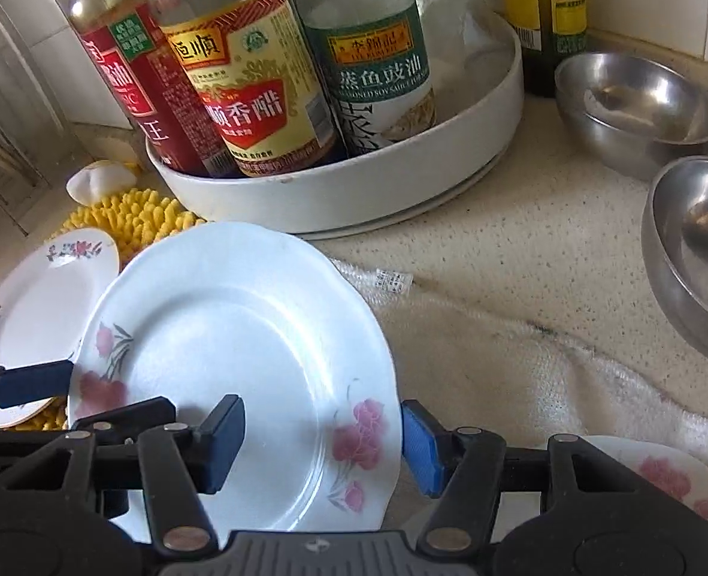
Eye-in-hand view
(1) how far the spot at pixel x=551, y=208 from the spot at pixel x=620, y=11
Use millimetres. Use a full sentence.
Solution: The direct distance between the spot at pixel x=551, y=208 and the spot at pixel x=620, y=11 works out to 222mm.
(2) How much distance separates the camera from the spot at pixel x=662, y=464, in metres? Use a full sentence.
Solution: The estimated depth of the spot at pixel x=662, y=464 from the camera is 0.132m.
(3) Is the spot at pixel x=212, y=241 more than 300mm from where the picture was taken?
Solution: No
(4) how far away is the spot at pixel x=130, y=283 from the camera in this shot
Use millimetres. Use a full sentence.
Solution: From where the picture was taken, the spot at pixel x=130, y=283 is about 182mm away.
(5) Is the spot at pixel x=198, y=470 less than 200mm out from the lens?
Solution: Yes
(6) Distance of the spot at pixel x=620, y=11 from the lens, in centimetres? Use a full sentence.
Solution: Looking through the camera, the spot at pixel x=620, y=11 is about 27.7cm away.
